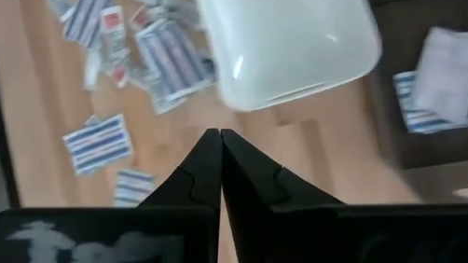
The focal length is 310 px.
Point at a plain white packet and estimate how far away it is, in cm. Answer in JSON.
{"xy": [454, 62], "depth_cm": 29.6}
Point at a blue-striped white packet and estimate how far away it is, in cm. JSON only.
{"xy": [98, 145], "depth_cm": 39.0}
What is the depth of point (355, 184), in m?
0.324
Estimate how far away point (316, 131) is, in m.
0.333
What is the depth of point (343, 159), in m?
0.326
